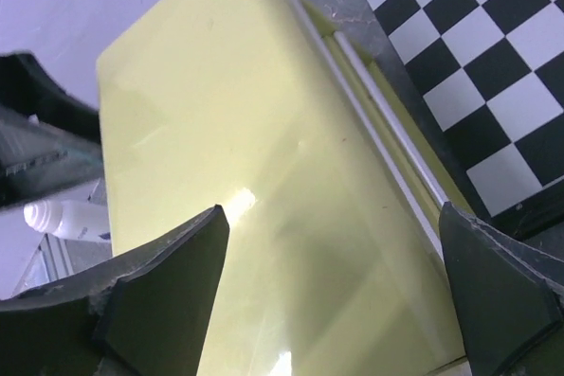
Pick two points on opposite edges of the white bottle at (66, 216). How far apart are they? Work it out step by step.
True size ≈ 4.0 cm
Edges: (65, 238), (68, 201)
Size in the image = √((68 - 65)² + (238 - 201)²) = 37 px
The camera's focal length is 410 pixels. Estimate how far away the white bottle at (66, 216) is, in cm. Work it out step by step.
Distance = focal length · true size / size in the image = 410 · 4.0 / 37 = 44.3 cm
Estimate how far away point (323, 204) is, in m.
0.169
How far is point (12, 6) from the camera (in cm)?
57.9
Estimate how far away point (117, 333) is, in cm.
7.3
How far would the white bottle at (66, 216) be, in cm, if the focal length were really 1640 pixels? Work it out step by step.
Distance = focal length · true size / size in the image = 1640 · 4.0 / 37 = 177.3 cm
